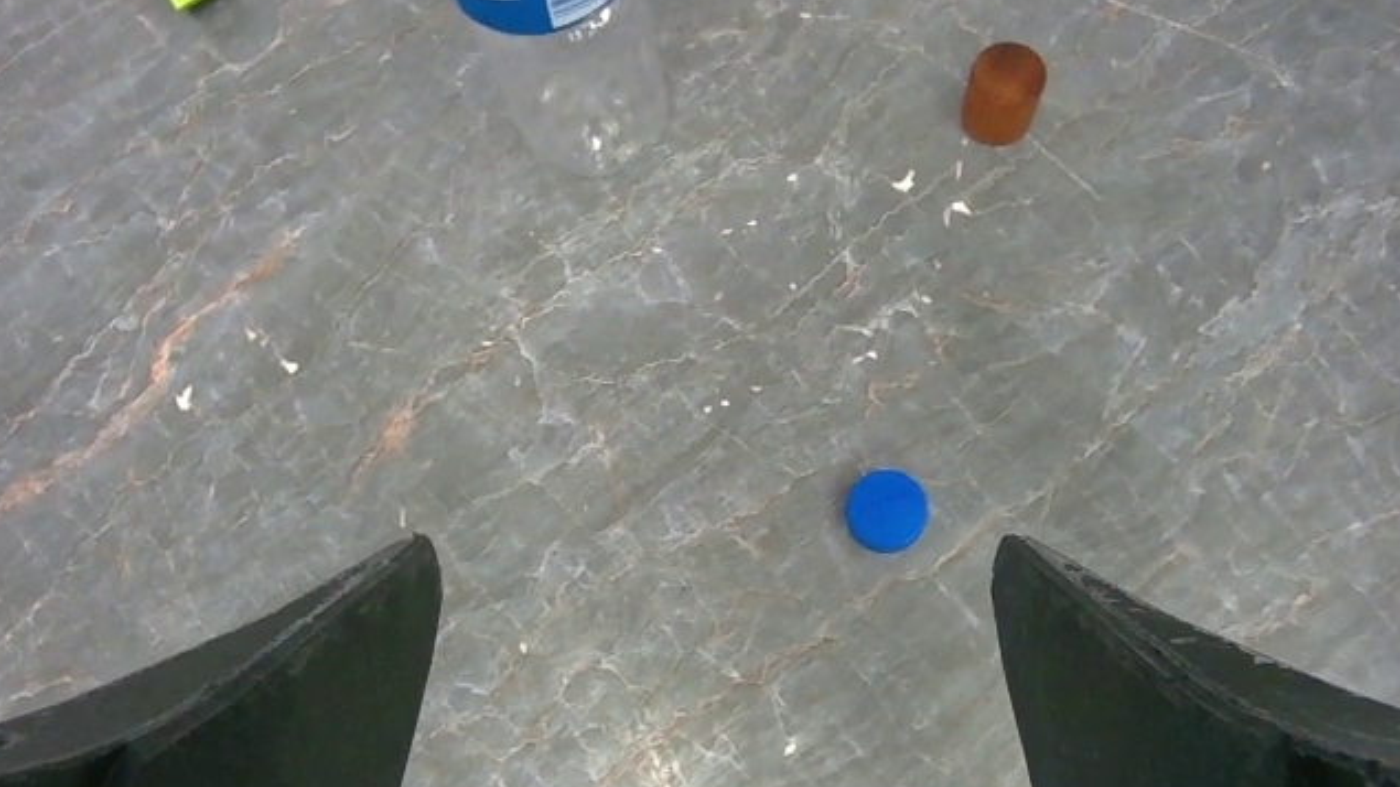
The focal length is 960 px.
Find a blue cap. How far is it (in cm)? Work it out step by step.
Pixel: (887, 510)
Edge pixels: (843, 510), (931, 510)
Span in the image = 931 - 843 = 88 px
Actual span ≈ 3.2 cm
Distance from the camera = focal length · actual span / span in the image = 960 · 3.2 / 88 = 34.9 cm
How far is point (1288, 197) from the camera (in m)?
0.373
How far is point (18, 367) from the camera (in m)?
0.410
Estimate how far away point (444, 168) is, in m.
0.412
